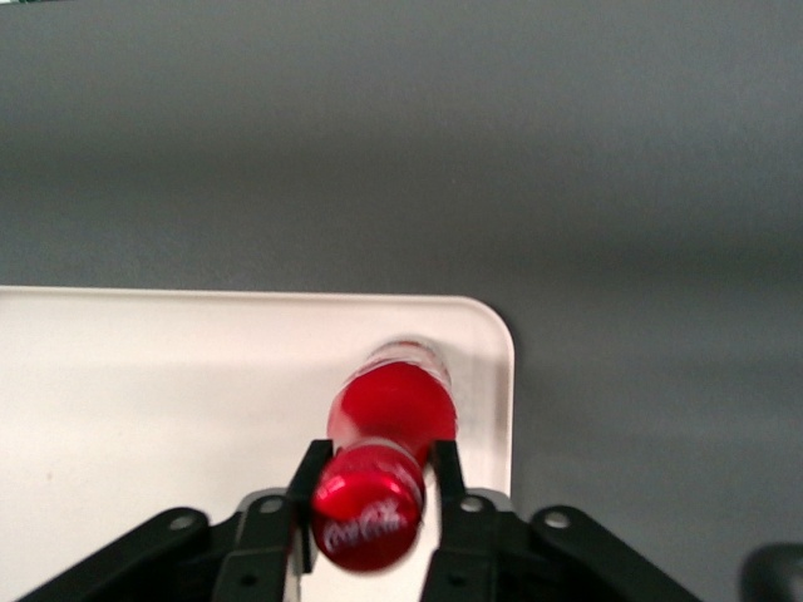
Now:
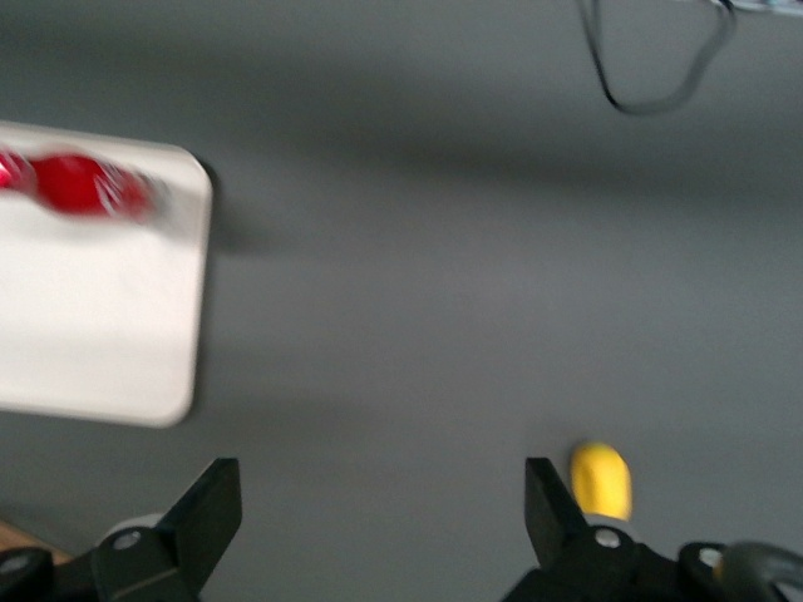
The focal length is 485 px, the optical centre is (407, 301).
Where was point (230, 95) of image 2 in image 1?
[533, 206]
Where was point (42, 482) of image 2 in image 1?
out of view
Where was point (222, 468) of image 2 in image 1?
on the gripper
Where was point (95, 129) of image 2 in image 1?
[339, 282]
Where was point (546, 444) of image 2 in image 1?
out of view
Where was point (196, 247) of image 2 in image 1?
[502, 446]
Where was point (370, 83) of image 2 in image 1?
[754, 156]
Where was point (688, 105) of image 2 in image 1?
out of view
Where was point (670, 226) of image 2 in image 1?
out of view
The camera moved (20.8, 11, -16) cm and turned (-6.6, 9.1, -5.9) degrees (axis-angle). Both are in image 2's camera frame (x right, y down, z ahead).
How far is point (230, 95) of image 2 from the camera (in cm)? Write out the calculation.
In image 1: (533, 206)
Lens distortion: small
With the camera's turn undone = (533, 206) rotated by (6.6, -9.1, 5.9) degrees = (468, 160)
Shift in x = 468 − 230 = 238 px
Pixels from centre = 468 − 407 = 61 px
Depth = (focal length × move right − pixels from centre × move ahead) / shift = (485 × 20.8 − 61 × (-16)) / 238 = (10088 − (-976)) / 238 = 11064 / 238 = 46.5 cm
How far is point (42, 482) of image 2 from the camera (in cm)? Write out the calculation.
In image 1: out of view, so can't triangulate
Depth by eye ≈ 47.7 cm
